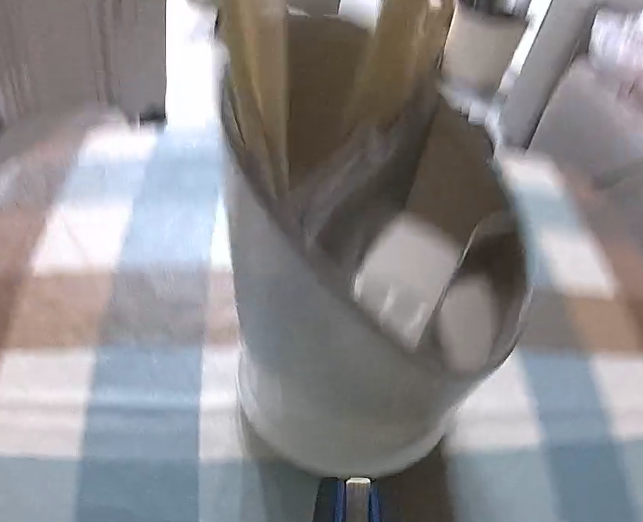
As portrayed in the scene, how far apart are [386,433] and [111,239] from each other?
22.3 cm

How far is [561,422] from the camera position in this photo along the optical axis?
0.814 feet

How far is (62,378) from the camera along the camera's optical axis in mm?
224

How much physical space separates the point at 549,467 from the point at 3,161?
0.781m

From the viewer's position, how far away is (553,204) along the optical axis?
1.332ft

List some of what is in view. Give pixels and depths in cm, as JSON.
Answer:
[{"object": "white divided utensil holder", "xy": [355, 332], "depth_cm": 13.1}, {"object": "checked tablecloth", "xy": [109, 470], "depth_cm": 19.5}]

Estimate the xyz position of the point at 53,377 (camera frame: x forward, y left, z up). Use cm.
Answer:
(22.4, 14.8, -5.4)

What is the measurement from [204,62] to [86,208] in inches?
44.02

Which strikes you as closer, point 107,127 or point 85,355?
point 85,355

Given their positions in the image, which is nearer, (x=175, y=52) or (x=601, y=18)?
(x=601, y=18)

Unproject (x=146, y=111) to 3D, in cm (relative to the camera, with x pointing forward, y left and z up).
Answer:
(91.3, 36.0, 32.7)

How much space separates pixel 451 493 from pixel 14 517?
0.223m

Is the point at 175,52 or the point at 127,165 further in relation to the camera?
the point at 175,52

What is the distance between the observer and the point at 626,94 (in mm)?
723

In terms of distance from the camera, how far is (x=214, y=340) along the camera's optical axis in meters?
0.254

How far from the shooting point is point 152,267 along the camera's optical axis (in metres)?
0.284

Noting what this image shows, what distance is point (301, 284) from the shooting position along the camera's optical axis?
12.6 centimetres

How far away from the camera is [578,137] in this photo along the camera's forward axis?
2.693 ft
